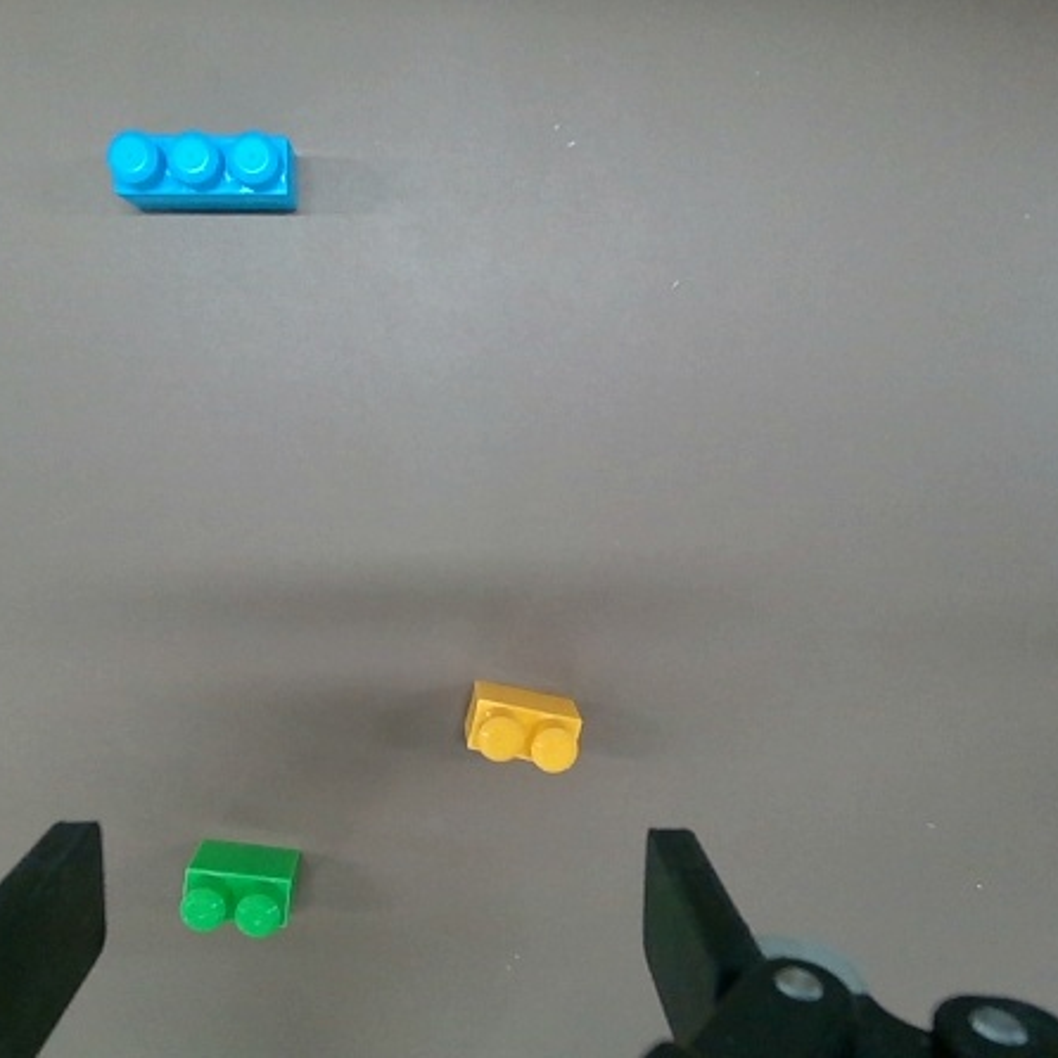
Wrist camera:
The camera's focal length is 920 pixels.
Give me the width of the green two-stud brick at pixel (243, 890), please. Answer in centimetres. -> approx. 6.5 cm
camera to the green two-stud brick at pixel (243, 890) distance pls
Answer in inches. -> approx. 21.0 in
